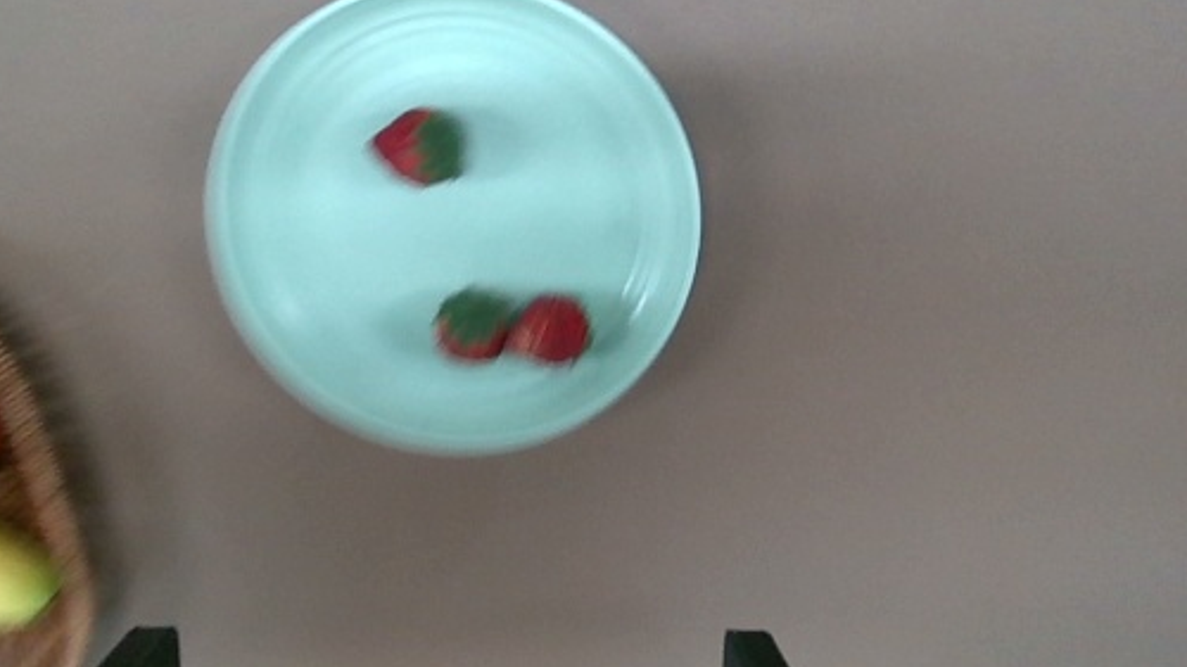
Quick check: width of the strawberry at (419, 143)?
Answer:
I'd say 35 millimeters.
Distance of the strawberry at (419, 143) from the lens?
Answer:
About 357 millimeters from the camera.
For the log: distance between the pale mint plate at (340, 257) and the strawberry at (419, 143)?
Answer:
69 millimeters
